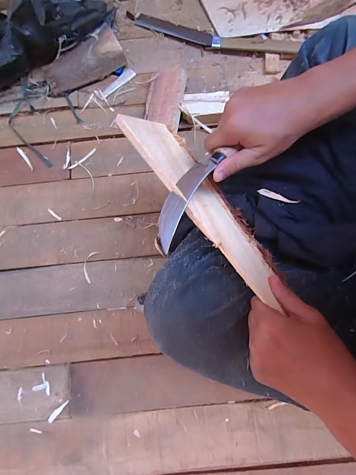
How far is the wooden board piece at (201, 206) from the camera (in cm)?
31.5
